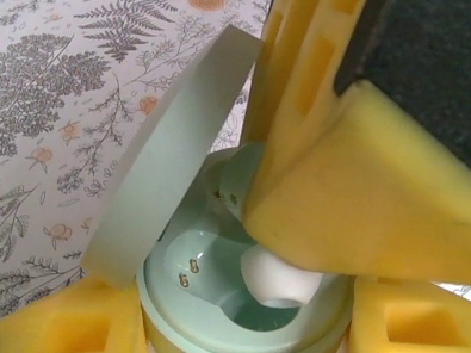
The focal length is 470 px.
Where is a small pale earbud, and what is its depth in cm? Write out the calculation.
Position in the image: (276, 276)
Endpoints: (241, 267), (313, 296)
Size in the image = √((313 − 241)² + (296 − 267)²) = 78 px
True size ≈ 1.2 cm
Distance from the camera = focal length × true size ÷ size in the image = 470 × 1.2 ÷ 78 = 7.2 cm
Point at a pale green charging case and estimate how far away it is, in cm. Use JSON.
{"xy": [197, 288], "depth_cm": 7.4}
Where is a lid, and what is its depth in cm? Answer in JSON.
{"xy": [167, 156], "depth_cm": 6.1}
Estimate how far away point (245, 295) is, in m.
0.07
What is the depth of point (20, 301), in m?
0.27
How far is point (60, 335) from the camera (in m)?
0.07
